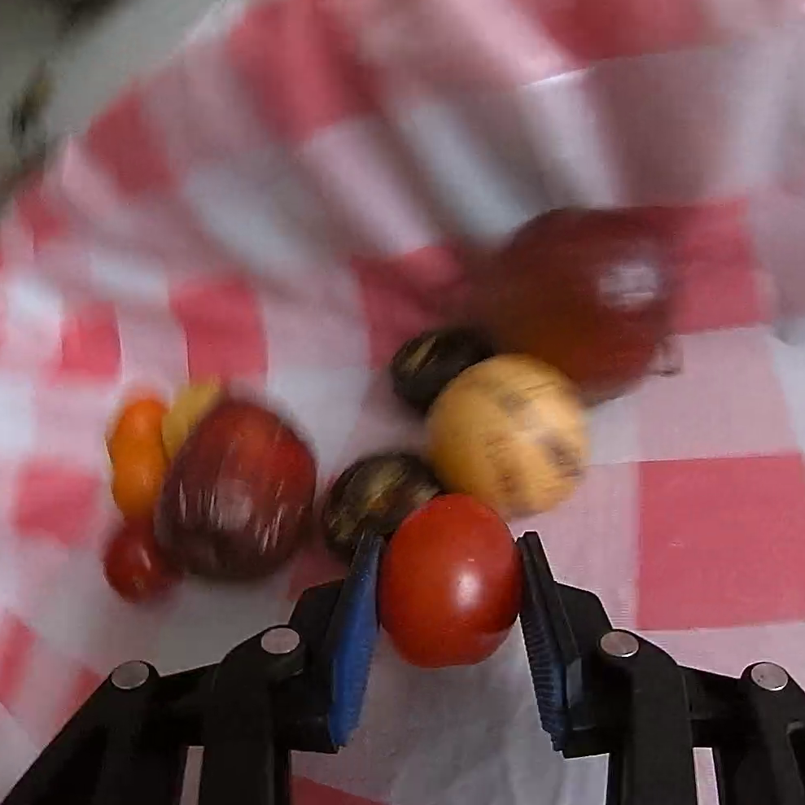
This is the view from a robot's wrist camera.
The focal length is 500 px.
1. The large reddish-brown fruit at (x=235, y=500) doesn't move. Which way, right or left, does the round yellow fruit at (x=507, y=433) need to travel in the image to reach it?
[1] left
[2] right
[1]
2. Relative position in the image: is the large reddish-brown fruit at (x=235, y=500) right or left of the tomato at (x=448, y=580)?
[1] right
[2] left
[2]
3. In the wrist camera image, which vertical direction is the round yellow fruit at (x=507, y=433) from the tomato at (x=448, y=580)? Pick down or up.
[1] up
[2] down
[1]
